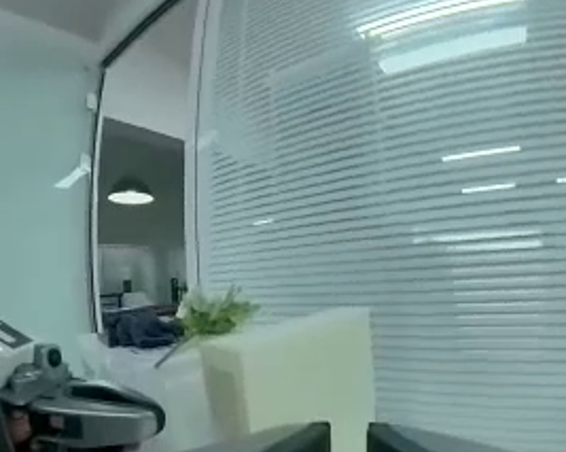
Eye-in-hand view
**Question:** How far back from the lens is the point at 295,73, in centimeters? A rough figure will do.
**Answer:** 84

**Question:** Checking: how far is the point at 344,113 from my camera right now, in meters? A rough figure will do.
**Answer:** 0.73

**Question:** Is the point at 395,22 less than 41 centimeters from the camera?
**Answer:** No

